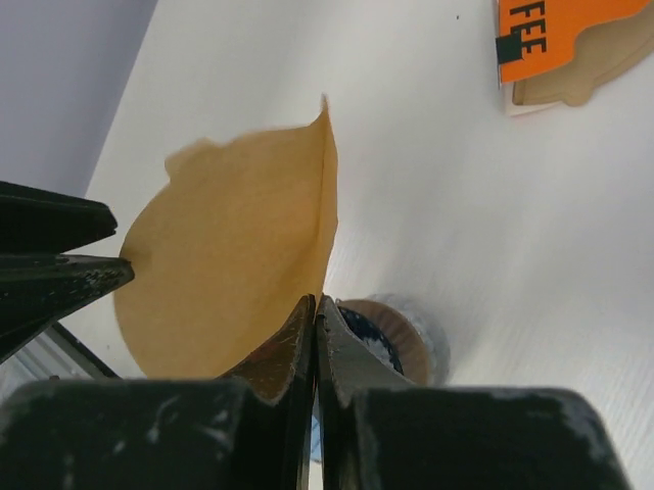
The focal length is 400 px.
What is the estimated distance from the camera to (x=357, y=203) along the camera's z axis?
41.1cm

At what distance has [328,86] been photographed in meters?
0.44

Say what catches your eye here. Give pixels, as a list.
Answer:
- dripper (363, 332)

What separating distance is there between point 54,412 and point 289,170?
10.8cm

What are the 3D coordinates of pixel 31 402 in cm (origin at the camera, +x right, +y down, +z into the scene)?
(-2.5, 1.3, 3.3)

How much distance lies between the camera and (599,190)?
322 millimetres

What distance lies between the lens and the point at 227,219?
0.14 metres

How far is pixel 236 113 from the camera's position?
19.19 inches

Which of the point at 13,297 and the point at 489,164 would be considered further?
the point at 489,164

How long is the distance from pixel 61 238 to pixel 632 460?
0.40 m

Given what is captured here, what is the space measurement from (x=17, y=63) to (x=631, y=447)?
0.79 m

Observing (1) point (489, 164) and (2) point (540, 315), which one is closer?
(2) point (540, 315)

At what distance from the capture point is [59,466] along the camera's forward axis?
0.03 meters

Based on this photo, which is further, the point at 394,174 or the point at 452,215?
the point at 394,174

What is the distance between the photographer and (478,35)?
374 mm

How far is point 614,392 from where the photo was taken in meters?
0.31

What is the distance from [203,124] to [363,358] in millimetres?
488

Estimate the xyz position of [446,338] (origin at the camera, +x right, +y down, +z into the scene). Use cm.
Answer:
(10.8, 8.2, 36.3)
